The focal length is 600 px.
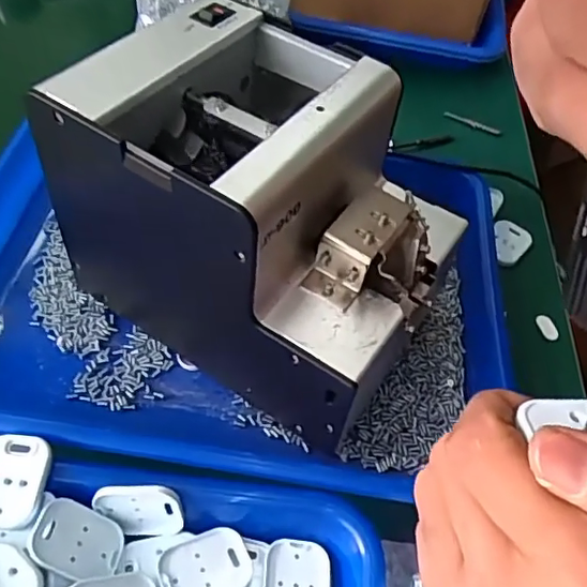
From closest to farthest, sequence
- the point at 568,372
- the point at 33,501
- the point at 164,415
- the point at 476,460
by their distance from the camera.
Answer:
the point at 476,460 → the point at 33,501 → the point at 164,415 → the point at 568,372

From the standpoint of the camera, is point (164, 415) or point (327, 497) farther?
point (164, 415)

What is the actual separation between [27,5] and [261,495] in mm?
596

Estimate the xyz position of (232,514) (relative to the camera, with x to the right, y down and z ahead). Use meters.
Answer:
(-0.029, 0.104, 0.288)

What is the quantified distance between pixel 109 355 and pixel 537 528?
24.7 centimetres

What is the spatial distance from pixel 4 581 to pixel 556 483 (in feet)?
0.70

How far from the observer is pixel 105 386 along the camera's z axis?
1.088 ft

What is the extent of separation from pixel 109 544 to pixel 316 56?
9.96 inches

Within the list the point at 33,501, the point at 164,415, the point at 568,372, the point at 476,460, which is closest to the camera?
the point at 476,460

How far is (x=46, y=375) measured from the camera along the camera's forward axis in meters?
0.33

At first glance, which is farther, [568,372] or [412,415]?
[568,372]

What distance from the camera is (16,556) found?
0.25m

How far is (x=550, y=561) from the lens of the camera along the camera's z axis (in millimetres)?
160

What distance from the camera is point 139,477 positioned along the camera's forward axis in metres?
0.28

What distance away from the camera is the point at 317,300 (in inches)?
11.03

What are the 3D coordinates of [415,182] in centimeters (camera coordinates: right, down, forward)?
(8.4, -7.7, 41.6)

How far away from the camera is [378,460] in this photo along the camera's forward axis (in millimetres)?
324

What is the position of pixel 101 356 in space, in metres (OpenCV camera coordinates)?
(-0.109, 0.035, 0.342)

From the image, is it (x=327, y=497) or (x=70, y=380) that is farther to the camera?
(x=70, y=380)

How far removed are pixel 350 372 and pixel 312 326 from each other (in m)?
0.03

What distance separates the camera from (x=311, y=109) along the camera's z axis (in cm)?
25.8

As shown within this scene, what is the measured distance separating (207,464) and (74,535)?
6.4 cm

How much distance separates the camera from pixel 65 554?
0.863 ft
